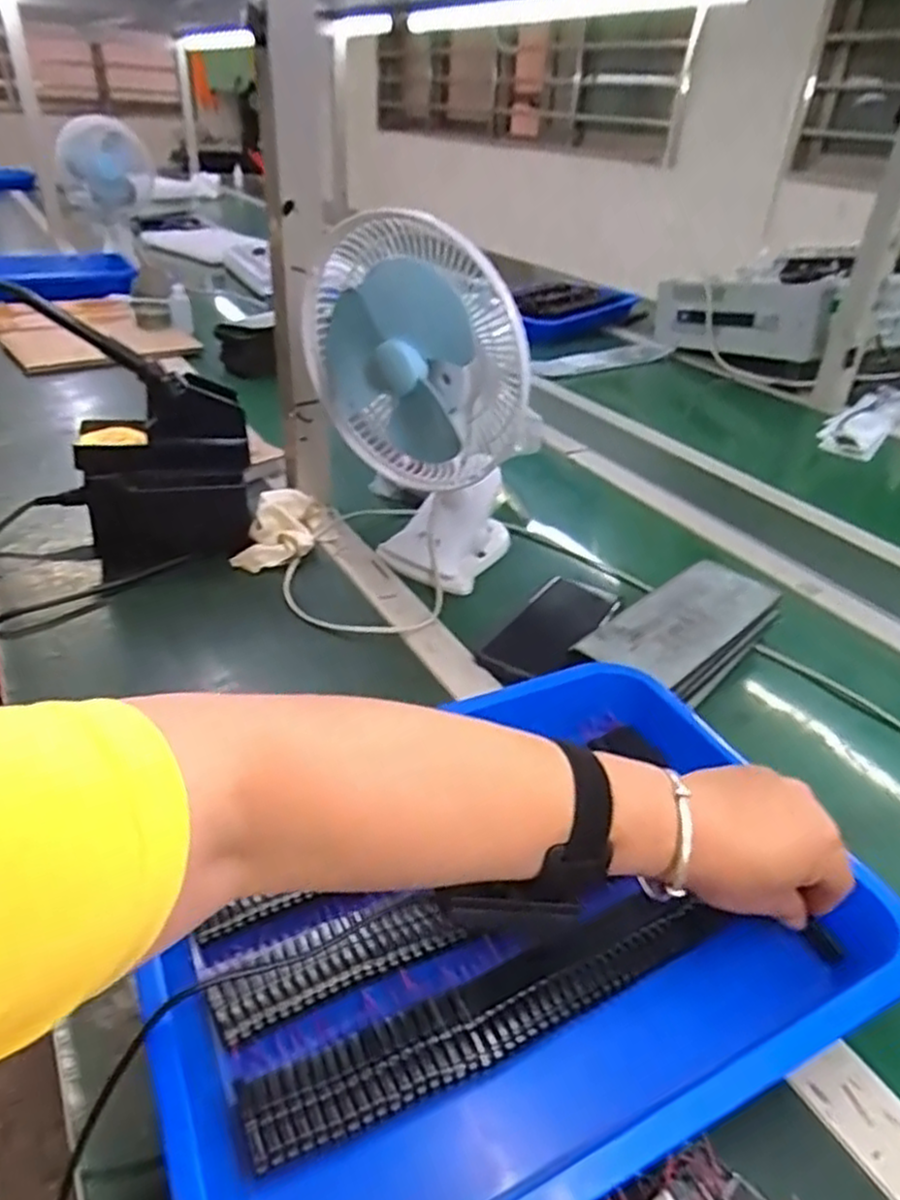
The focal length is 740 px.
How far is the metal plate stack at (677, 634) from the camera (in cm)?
63.0
